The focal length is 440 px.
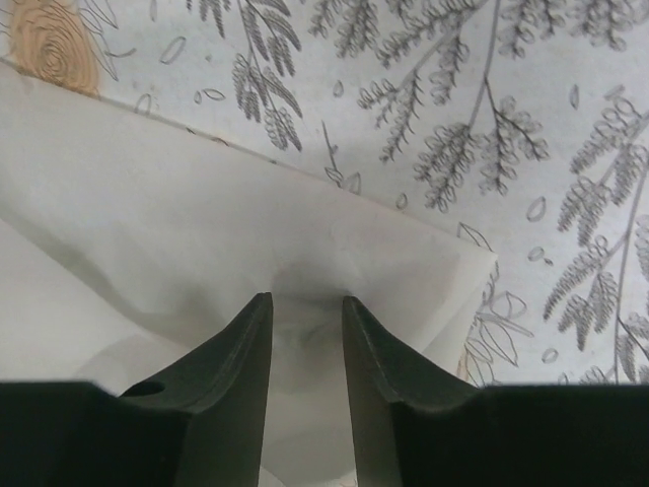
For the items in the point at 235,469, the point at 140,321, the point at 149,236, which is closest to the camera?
the point at 235,469

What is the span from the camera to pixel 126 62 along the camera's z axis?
149 mm

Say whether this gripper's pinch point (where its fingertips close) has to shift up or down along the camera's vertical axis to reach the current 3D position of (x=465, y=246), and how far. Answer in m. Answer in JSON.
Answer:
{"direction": "up", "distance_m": 0.020}

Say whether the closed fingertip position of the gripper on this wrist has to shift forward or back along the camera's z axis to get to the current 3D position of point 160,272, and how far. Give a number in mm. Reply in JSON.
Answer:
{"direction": "forward", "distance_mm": 29}

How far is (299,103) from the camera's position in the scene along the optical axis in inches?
5.19

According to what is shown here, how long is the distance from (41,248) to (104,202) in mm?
63

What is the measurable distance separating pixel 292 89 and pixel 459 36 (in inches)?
1.92

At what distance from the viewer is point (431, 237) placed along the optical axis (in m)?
0.133

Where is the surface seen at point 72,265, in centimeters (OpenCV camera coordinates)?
(-12.1, 1.0, 20.6)

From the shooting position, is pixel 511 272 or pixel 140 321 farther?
pixel 140 321

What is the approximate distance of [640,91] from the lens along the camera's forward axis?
3.93 inches

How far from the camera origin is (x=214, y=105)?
14.3 centimetres

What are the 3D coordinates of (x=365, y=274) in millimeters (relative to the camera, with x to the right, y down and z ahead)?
(14, 10, 145)

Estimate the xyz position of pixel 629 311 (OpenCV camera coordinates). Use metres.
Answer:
(0.084, 0.019, 0.120)

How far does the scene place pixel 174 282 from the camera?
177mm

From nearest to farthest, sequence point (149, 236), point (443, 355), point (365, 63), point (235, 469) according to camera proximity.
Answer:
point (235, 469) < point (365, 63) < point (443, 355) < point (149, 236)

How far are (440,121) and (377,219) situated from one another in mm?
35

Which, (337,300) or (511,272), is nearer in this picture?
(511,272)

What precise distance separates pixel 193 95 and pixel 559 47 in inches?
4.23

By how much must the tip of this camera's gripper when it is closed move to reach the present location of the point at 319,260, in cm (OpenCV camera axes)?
(0.3, -1.5, 0.1)

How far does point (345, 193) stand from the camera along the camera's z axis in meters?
0.138

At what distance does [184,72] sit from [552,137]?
0.368 ft

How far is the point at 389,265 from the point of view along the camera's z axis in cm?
14.1

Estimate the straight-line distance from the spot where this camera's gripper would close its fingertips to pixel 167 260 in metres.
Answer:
0.065

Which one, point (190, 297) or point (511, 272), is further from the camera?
point (190, 297)

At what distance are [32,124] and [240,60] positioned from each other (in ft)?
0.339

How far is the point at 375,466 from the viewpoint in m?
0.070
